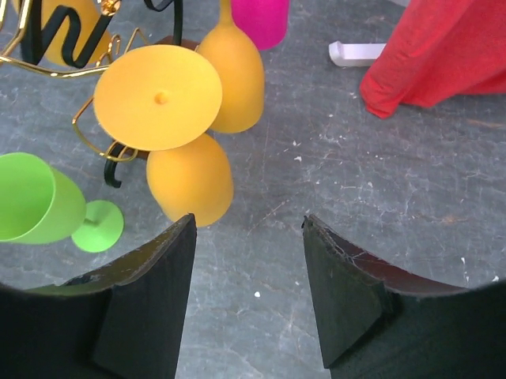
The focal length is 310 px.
sideways move needed to align with the red cloth located at column 445, row 50? [m] right 0.236
How far forward along the gripper's axis does the red cloth located at column 445, row 50 sit relative to the gripper's fingertips? [m] Digits only. 0.282
